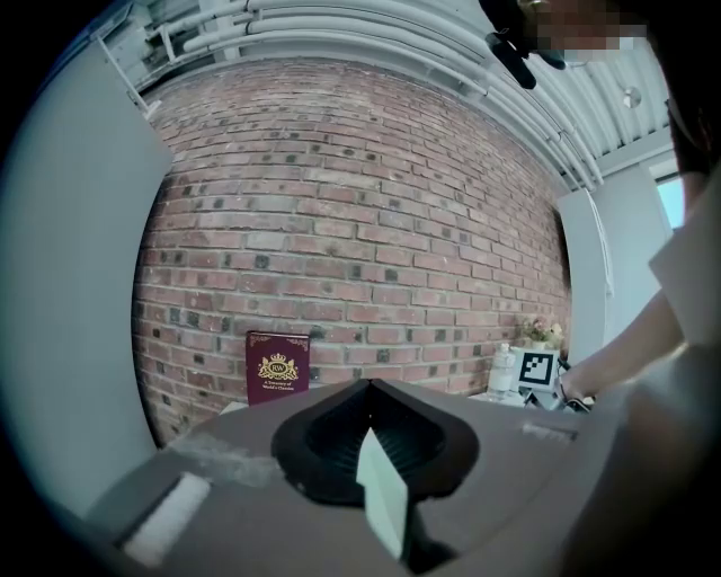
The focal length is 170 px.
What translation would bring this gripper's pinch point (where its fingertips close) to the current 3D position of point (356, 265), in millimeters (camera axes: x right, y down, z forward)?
(-30, -127, 354)

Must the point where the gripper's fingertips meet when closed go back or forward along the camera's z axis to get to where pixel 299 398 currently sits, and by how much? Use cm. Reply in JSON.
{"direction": "back", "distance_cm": 3.5}

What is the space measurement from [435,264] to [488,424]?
524mm

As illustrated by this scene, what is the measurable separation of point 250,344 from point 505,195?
118.7 cm

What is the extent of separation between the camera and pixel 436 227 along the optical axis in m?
0.53

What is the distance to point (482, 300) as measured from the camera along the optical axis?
1.822 ft

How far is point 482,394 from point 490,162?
1.10m

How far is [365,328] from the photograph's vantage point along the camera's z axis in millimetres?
460

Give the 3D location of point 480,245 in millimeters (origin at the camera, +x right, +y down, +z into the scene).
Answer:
(446, -181, 569)

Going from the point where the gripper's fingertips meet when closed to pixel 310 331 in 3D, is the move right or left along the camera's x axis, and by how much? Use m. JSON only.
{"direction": "left", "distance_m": 0.151}

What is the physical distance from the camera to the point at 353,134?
0.49m

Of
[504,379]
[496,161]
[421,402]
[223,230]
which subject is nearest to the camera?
[421,402]

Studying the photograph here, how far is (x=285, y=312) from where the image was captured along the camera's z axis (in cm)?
41.7

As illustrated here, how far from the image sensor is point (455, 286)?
1.742 feet

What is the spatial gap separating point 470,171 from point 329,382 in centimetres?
98.6

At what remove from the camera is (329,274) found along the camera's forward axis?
44.8cm

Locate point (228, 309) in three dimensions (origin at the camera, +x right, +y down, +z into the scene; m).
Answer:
(-0.366, 0.047, 0.383)

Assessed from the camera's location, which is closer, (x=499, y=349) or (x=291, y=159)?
(x=291, y=159)

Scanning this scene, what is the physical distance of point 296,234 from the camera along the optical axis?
0.43 metres

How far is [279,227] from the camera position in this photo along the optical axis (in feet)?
1.39

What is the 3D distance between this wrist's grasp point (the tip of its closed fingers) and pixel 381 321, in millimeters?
362

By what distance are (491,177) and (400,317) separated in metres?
0.84

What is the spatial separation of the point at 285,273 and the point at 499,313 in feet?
2.55

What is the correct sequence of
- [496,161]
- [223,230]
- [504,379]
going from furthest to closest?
[496,161] → [504,379] → [223,230]

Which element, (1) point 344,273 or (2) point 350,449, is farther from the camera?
(1) point 344,273

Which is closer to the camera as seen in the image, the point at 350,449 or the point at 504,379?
the point at 350,449

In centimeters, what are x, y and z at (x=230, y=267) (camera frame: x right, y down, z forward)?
(-36.6, -6.7, 39.0)
